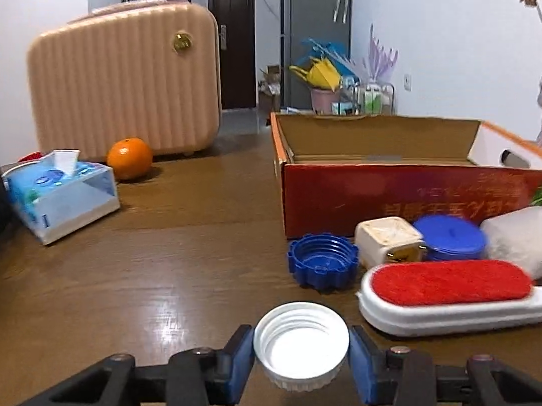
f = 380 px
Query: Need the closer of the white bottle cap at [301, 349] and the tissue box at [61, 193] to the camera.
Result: Closer: the white bottle cap
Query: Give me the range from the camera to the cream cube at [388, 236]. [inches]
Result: I'd say 11.2in.
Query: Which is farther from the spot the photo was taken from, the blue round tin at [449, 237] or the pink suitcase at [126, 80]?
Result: I'd go with the pink suitcase.
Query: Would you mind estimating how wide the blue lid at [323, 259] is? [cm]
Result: About 5.2cm, judging by the image.
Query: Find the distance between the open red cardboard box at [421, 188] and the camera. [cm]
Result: Maybe 32.6cm.
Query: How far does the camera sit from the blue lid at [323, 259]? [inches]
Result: The camera is 11.5in from the blue lid at [323, 259].
